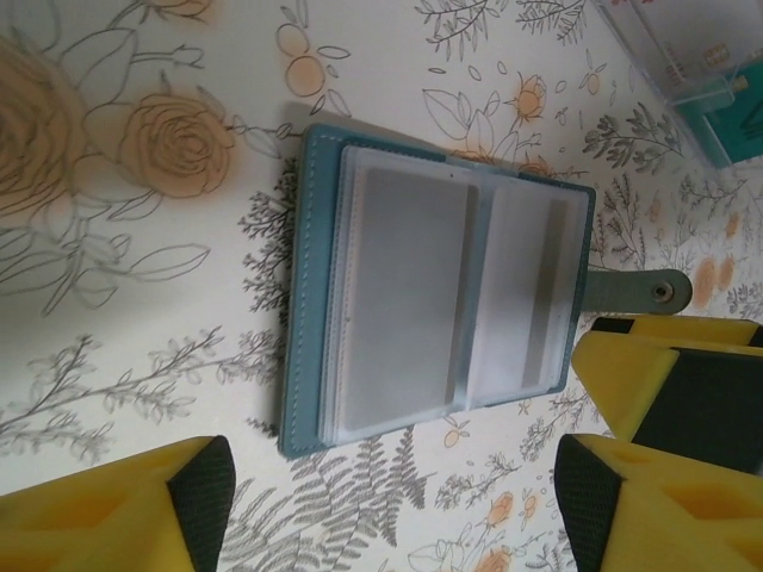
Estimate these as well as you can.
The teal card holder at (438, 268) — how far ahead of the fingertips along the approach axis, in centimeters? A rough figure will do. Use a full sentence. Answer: The remaining forward travel before the fingers are even with the teal card holder at (438, 268) is 8 cm.
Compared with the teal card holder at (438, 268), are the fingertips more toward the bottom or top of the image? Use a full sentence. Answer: The fingertips are closer to the bottom edge than the teal card holder at (438, 268).
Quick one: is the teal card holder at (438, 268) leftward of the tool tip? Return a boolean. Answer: false
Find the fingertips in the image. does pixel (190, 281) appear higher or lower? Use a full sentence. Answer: Pixel (190, 281) is higher in the image.
